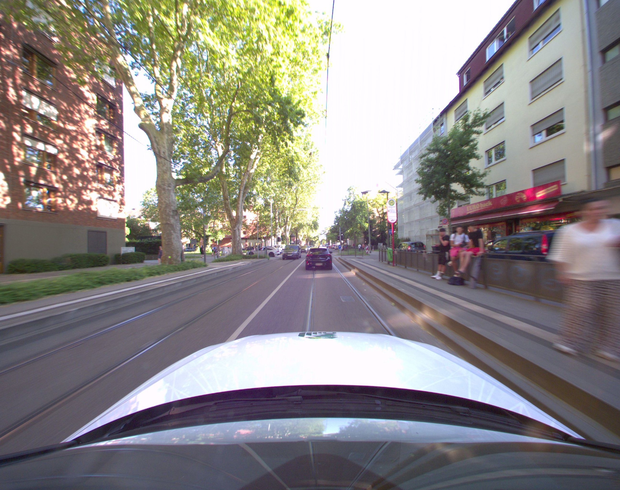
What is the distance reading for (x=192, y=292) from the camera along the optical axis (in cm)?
795

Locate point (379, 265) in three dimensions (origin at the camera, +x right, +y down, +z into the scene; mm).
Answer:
(3586, 1216, 12761)

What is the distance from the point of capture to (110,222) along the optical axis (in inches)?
851

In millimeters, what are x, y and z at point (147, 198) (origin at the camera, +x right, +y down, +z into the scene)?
(-37861, -10076, 52537)

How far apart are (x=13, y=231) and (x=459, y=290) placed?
80.1ft

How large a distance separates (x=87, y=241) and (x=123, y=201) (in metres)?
5.46

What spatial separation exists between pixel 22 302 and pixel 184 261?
7798 mm

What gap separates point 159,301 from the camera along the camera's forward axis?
6650mm

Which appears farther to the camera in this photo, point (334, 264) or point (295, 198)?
point (295, 198)

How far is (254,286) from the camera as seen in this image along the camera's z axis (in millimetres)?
8782

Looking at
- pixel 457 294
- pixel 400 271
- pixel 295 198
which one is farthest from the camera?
pixel 295 198

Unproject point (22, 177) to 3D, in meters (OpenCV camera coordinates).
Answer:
(-19.18, -4.31, 15.23)

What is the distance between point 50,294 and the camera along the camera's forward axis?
642cm

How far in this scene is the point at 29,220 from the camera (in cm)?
1548

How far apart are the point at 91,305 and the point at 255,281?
5.59 m

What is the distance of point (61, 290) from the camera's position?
6.68m

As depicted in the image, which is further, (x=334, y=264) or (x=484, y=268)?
(x=334, y=264)

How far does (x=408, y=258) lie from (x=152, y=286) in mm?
10703

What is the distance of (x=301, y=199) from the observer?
4696 centimetres

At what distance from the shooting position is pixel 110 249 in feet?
70.5

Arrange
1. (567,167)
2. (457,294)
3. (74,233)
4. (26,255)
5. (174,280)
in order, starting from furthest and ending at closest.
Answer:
(74,233)
(26,255)
(567,167)
(174,280)
(457,294)

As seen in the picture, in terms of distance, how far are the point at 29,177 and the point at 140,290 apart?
17.5 meters

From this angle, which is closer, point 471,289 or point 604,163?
point 471,289
